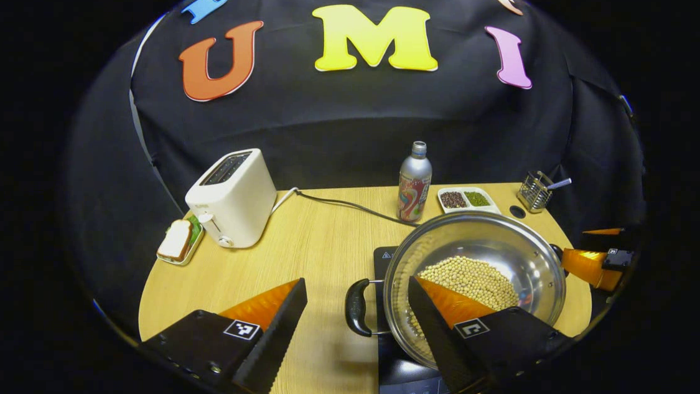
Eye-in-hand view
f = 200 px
* **the spot at pixel x=494, y=106 camera range:** 45.3cm.
* **farthest of the spot at pixel x=503, y=312 and the spot at pixel x=426, y=113:** The spot at pixel x=426, y=113.
* **the spot at pixel x=315, y=268 depth from viewpoint:** 32.9cm.
* **distance camera to the spot at pixel x=516, y=180:** 59.5cm.
* **nearer of the spot at pixel x=479, y=191 and the spot at pixel x=510, y=221:** The spot at pixel x=510, y=221.
